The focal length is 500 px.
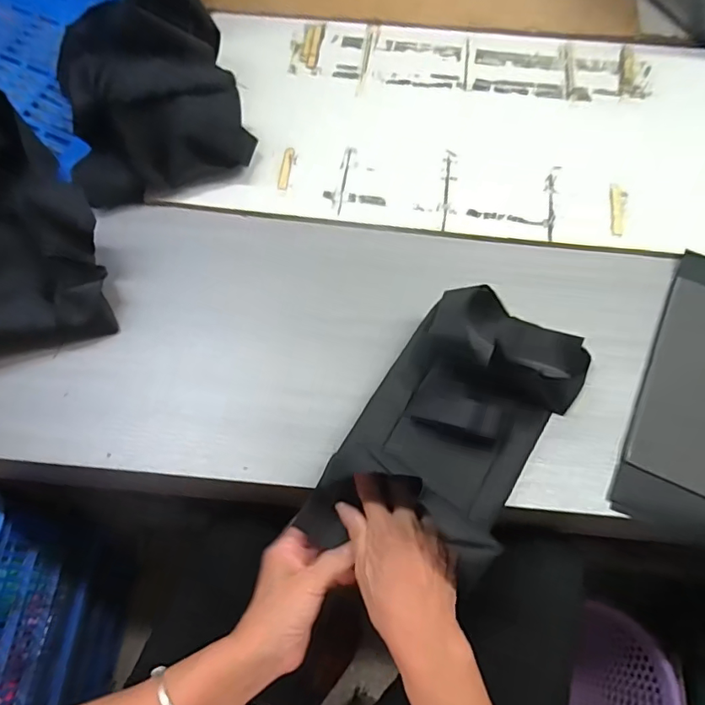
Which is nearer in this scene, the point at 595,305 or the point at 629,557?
the point at 595,305

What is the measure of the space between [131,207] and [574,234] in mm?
481

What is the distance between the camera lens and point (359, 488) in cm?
42.6

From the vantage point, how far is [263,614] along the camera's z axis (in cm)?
36.3

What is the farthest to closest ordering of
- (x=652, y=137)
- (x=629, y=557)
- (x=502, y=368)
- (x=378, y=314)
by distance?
(x=629, y=557) → (x=652, y=137) → (x=378, y=314) → (x=502, y=368)

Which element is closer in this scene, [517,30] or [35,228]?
[35,228]

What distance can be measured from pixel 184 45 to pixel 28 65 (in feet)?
0.888

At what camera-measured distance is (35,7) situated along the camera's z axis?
0.669 meters

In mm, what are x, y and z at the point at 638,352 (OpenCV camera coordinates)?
(276, 6, 543)

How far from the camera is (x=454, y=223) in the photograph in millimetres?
588

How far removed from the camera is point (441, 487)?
0.432m

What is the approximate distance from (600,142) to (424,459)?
446mm

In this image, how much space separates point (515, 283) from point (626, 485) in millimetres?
238

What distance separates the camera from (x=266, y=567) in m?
0.398

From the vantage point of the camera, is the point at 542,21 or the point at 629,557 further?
the point at 629,557

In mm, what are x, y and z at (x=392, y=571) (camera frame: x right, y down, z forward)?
(29, 170, 373)

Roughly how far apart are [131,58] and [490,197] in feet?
1.317

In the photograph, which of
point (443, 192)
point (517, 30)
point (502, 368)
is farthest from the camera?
point (517, 30)

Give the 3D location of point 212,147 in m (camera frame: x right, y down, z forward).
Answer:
(-0.150, -0.208, 0.533)

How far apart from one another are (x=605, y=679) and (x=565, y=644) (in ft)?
1.628

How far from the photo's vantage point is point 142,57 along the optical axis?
516 millimetres

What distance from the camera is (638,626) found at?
0.820 m

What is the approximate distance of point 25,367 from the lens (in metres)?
0.456
